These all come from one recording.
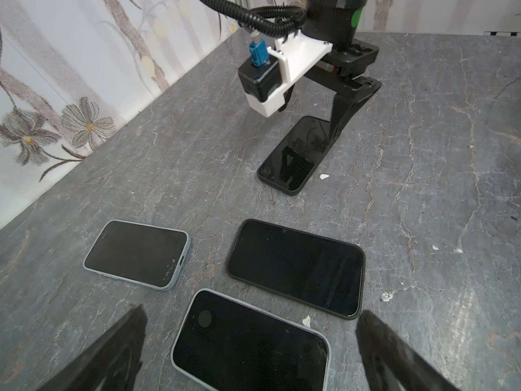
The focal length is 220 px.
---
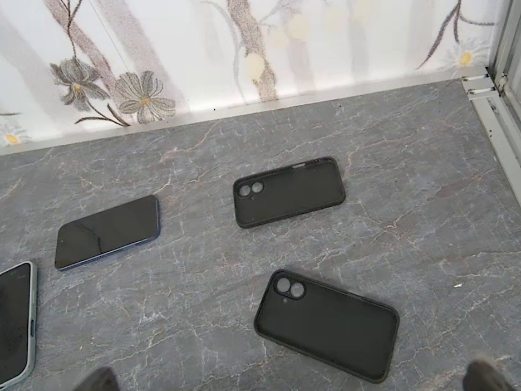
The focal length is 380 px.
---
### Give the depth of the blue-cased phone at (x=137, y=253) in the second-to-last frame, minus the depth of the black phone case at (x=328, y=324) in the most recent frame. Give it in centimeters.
-11.2

